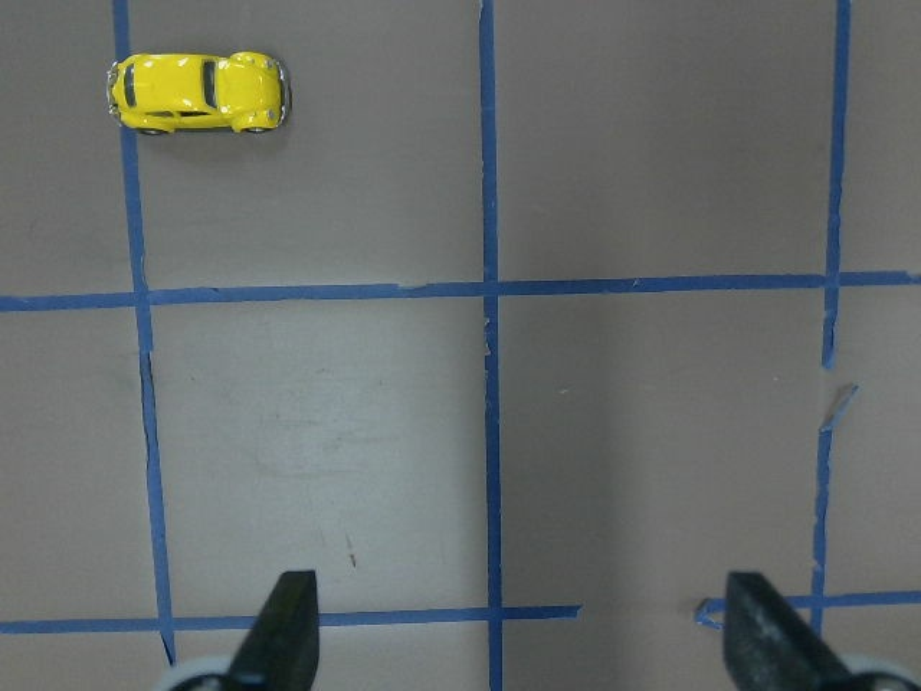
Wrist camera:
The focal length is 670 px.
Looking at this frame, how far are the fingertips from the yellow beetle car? I'd put it at 39.2 centimeters.
